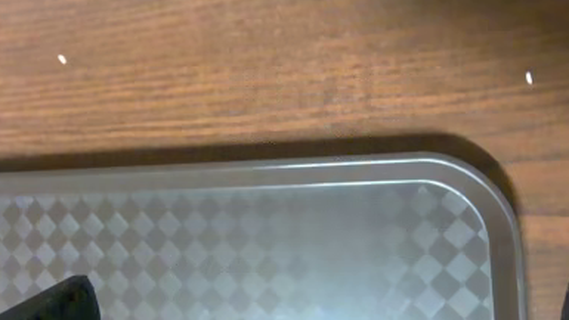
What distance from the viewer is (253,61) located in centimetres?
29.1

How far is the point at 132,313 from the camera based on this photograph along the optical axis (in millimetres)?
305

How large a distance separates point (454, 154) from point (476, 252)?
53 millimetres

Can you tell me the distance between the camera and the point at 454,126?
0.255 m

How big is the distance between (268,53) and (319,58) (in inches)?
1.27

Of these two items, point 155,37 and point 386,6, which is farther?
point 155,37

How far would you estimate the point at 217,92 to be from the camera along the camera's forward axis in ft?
0.972

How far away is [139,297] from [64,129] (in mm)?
122

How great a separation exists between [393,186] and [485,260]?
6.1 cm

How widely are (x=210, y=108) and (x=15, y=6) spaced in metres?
0.170

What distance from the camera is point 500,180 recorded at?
246 mm

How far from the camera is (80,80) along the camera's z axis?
326 mm

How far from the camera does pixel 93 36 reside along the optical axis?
0.325 metres

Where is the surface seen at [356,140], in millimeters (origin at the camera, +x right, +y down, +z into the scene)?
(41, -11, 270)

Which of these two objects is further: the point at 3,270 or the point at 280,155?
the point at 3,270

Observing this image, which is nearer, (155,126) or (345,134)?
(345,134)

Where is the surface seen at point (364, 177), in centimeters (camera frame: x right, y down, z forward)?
(4.5, 1.0, 26.4)

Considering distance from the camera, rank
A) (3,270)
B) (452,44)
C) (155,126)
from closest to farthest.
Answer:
(452,44) < (155,126) < (3,270)

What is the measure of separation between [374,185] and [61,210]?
204 millimetres

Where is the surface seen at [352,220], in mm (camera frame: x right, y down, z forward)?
(38, 34, 267)

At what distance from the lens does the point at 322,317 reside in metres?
0.270

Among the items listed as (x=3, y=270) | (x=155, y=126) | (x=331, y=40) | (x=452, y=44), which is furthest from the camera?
(x=3, y=270)

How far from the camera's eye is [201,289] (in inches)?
11.50
